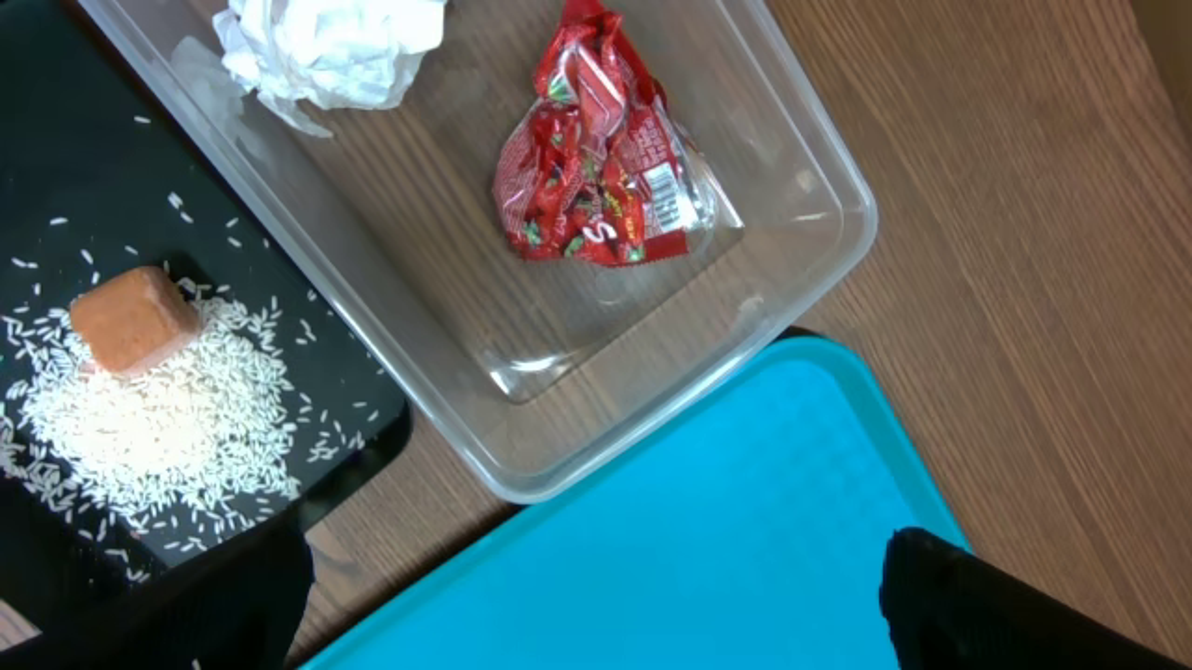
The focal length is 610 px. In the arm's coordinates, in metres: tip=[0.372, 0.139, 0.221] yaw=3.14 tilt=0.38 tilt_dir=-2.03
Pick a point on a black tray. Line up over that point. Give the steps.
Black tray: at (97, 166)
Going straight down, the gripper lands at: (519, 351)
Offset right in the picture ≈ -0.190 m
Offset up in the picture ≈ 0.088 m
Picture right, in the arm's axes = (cos(yaw), sin(yaw)) = (cos(3.14), sin(3.14)) = (-1.000, 0.002)
Picture up, in the arm's axes = (-sin(yaw), cos(yaw)) = (-0.002, -1.000)
Move = offset right × picture right + offset up × picture up = -0.190 × (-1.000, 0.002) + 0.088 × (-0.002, -1.000) = (0.190, -0.088) m
Goal = tip + move = (0.372, 0.139) + (0.190, -0.088) = (0.562, 0.051) m
Distance to move = √(0.190² + (-0.088)²) = 0.209 m
Lined up before the move (within 0.02 m)? 0.209 ≥ 0.02, so no
